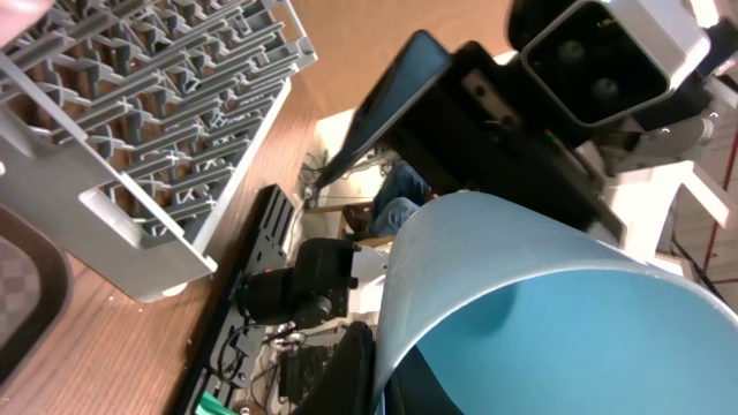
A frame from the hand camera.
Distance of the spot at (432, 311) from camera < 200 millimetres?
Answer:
yes
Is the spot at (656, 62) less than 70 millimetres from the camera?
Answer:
no
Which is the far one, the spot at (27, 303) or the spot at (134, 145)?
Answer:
the spot at (134, 145)
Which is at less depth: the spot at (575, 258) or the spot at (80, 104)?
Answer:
the spot at (575, 258)
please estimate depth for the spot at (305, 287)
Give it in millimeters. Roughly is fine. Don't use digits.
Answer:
four hundred one millimetres
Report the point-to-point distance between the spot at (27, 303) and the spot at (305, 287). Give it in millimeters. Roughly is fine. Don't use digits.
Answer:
two hundred twenty-three millimetres
